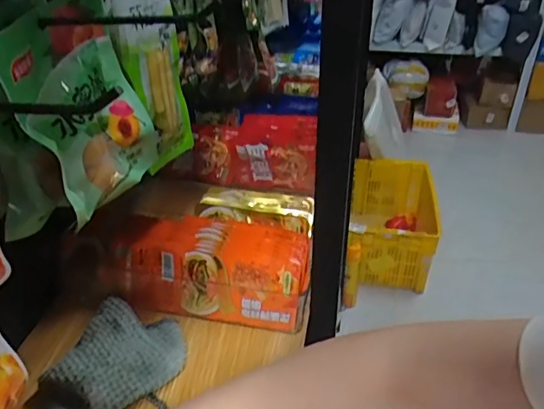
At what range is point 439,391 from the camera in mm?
271

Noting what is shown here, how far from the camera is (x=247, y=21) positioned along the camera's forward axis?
0.671m

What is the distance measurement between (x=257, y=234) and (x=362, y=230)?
150.4cm

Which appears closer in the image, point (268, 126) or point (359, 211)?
point (268, 126)

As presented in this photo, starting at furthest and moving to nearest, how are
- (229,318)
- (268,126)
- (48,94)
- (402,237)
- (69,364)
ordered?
1. (402,237)
2. (268,126)
3. (229,318)
4. (69,364)
5. (48,94)

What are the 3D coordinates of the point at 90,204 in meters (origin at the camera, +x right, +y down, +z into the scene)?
(-0.151, 0.000, 0.401)

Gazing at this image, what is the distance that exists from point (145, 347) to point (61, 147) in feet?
0.695

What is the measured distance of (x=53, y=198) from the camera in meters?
0.389

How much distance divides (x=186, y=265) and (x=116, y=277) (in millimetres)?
78

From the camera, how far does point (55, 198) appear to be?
389 millimetres

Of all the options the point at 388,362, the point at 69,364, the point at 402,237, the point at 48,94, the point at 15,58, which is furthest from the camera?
the point at 402,237

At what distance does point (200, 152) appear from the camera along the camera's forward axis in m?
0.785

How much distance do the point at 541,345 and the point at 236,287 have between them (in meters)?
0.323

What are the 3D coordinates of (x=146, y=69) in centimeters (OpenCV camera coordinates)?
(-12.3, -13.3, 47.6)

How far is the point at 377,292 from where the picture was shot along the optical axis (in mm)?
1989

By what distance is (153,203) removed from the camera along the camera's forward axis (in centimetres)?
72.0

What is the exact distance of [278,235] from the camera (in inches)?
21.51

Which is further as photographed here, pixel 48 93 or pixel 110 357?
pixel 110 357

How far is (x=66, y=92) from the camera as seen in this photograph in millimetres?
366

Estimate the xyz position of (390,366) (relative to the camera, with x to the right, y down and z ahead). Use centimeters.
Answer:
(7.0, 9.6, 28.5)

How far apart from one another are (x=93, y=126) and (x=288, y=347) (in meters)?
0.296

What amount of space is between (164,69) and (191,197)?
23.4 centimetres
